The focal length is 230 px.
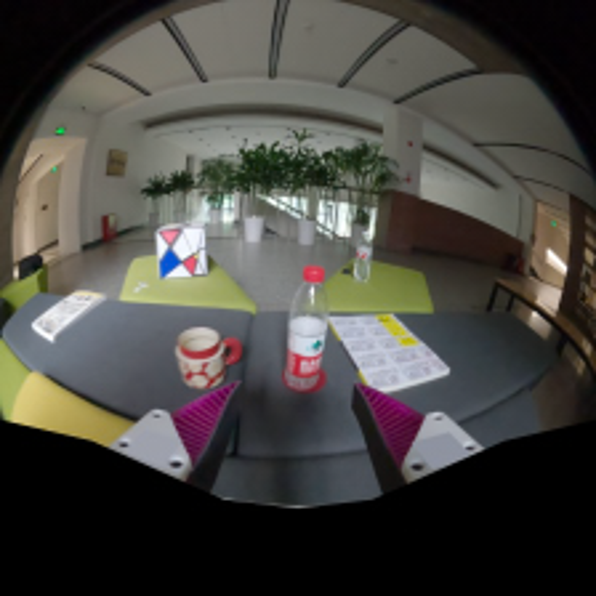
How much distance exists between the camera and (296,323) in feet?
1.184

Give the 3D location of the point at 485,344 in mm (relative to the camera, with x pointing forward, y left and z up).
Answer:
(587, -642, -162)

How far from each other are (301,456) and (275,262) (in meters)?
2.824

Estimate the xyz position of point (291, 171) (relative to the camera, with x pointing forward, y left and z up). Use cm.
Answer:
(332.6, 11.3, 199.8)

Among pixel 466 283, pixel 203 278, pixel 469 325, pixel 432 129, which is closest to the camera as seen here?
pixel 469 325

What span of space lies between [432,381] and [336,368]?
0.231 meters

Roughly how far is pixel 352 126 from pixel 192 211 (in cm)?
550.7

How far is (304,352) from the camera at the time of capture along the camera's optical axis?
14.72 inches

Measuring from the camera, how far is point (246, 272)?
259.9 cm

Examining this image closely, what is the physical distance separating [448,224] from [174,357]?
552.9 centimetres

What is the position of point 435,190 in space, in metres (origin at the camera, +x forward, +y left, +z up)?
(8.067, -5.963, 4.674)

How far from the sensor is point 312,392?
419 mm

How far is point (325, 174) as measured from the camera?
3.381m

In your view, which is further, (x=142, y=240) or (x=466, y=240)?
(x=466, y=240)

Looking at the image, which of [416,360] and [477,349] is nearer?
[416,360]

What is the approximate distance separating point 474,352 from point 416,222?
442.0 cm

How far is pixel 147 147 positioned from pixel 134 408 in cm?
735.1

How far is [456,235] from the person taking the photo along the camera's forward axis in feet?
14.329

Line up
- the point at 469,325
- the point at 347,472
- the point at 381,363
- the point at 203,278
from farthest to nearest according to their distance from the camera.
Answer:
the point at 203,278 > the point at 469,325 > the point at 381,363 > the point at 347,472

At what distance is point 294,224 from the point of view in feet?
17.048

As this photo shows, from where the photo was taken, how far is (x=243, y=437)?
0.309m

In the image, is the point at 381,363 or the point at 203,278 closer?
the point at 381,363

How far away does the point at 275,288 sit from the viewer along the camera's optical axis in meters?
2.214
